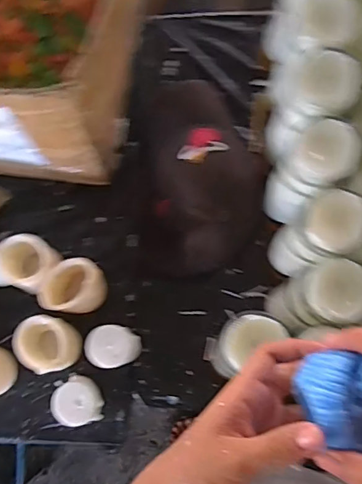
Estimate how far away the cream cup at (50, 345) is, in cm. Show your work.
Edges: (11, 344), (82, 344)
Physical size ≈ 9.8 cm
Apparent size = 82 - 11 = 71 px
Focal length ≈ 480 px
Distance from the camera = focal length × physical size / apparent size = 480 × 9.8 / 71 = 66.3 cm
